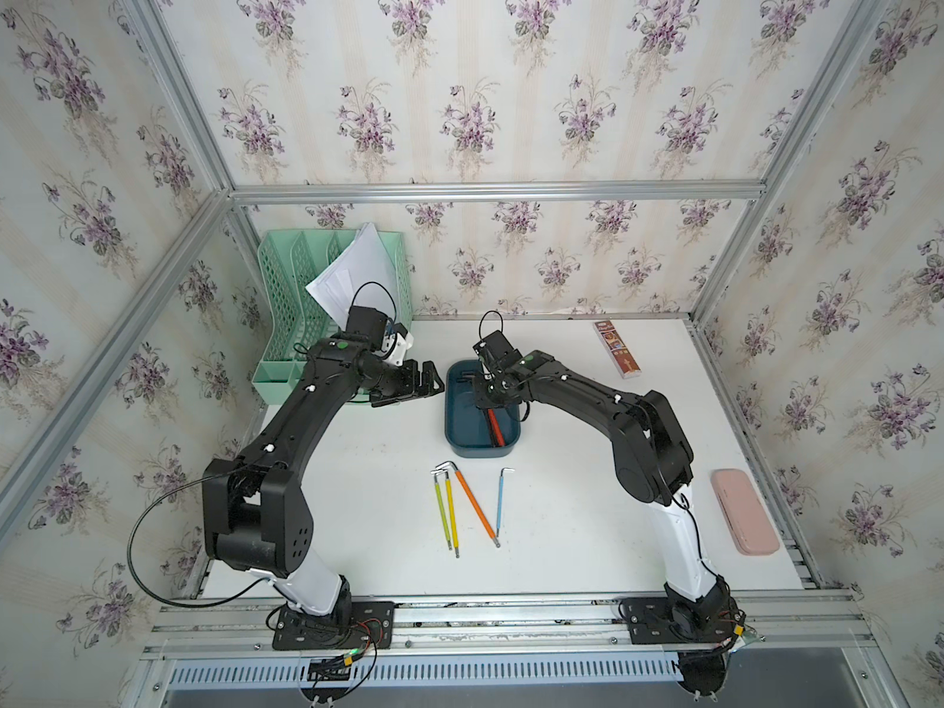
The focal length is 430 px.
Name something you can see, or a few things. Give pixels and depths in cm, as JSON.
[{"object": "green handled hex key", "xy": [434, 474], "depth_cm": 92.8}, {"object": "orange handled hex key", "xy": [461, 478], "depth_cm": 92.2}, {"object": "yellow handled hex key", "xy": [451, 502], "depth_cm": 88.8}, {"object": "blue handled hex key", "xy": [501, 479], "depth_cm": 92.5}, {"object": "aluminium mounting rail", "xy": [465, 628], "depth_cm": 75.8}]
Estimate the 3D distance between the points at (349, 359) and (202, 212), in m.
0.566
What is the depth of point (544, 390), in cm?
68.3
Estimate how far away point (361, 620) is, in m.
0.746
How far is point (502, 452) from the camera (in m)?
0.952
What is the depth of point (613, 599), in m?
0.791
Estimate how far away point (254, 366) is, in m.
1.007
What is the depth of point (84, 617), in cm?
62.7
